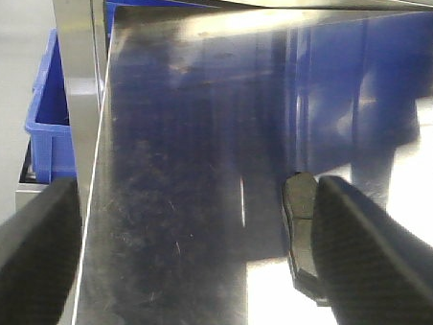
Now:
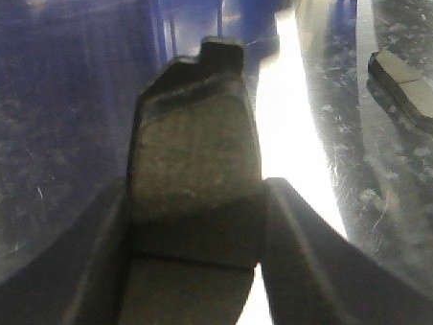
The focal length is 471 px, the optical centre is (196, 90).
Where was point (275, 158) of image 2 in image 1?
hidden
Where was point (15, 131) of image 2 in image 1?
[161, 183]
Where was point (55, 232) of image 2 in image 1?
[188, 289]
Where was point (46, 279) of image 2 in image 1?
on the gripper
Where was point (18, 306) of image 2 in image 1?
on the gripper
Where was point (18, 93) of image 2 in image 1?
[166, 147]
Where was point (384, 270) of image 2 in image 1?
on the gripper
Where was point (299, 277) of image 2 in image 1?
on the gripper
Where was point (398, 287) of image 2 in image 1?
on the gripper
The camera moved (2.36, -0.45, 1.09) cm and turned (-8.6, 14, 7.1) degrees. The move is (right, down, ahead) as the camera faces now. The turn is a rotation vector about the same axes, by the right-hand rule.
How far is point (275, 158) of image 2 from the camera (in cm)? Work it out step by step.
In image 1: hidden, so can't triangulate
Depth by eye ≈ 39.6 cm
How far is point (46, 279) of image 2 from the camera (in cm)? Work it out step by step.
In image 1: it moves with the camera, so can't triangulate
Depth by eye ≈ 7.3 cm
